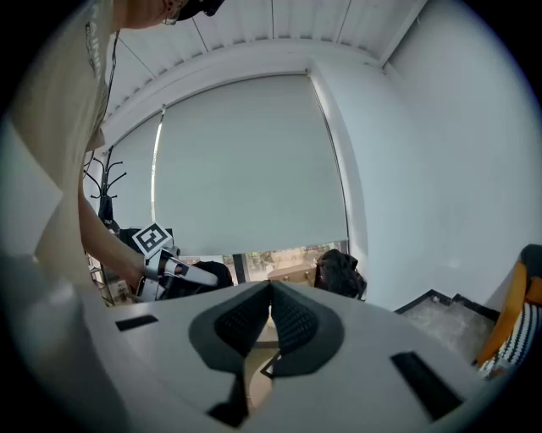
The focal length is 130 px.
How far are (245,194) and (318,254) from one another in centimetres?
91.6

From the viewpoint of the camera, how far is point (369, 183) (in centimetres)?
69.3

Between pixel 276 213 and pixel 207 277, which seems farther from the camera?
pixel 276 213

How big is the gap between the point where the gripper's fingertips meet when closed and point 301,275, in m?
0.782

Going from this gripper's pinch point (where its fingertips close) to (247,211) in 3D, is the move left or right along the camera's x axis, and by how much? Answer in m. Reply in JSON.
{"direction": "left", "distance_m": 0.175}

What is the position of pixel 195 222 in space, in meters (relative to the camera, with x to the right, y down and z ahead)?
(-0.627, 0.051, 0.948)

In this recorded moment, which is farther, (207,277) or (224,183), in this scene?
(224,183)

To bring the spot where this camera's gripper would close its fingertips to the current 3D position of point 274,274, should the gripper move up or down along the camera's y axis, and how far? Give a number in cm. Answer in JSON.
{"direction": "down", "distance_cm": 33.6}

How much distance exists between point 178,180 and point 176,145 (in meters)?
0.377

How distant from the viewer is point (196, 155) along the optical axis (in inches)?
37.84

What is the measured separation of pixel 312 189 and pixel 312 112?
72.0 centimetres

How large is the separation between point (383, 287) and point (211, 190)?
4.924 feet

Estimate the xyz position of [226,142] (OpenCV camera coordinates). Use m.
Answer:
(-0.384, -0.621, 0.950)

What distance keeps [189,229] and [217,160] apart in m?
0.617

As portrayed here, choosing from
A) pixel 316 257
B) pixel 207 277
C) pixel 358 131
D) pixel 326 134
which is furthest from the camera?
pixel 316 257

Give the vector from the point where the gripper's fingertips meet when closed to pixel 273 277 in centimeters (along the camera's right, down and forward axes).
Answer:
(1.1, 35.3, 69.2)

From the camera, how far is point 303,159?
3.030ft

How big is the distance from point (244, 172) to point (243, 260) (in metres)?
0.700

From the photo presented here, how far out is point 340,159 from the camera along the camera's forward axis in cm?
90.0

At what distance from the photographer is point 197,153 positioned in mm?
961

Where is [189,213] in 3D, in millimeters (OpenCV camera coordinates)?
(-688, -25, 952)

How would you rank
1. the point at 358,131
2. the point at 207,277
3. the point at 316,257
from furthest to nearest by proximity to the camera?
the point at 316,257 > the point at 358,131 > the point at 207,277

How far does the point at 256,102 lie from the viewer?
950 mm

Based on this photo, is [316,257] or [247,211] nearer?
[247,211]

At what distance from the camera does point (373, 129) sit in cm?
69.3

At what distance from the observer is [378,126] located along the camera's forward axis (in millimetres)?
691

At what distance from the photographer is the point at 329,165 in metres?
0.916
